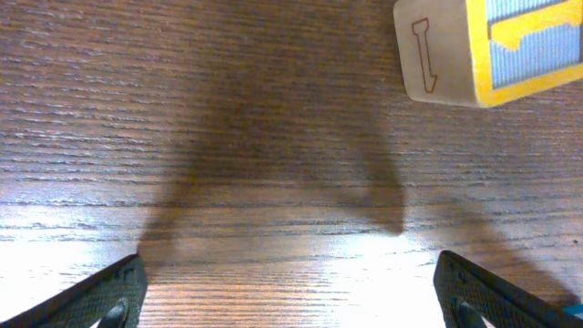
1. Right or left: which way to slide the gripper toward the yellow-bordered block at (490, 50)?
The yellow-bordered block at (490, 50)? right.
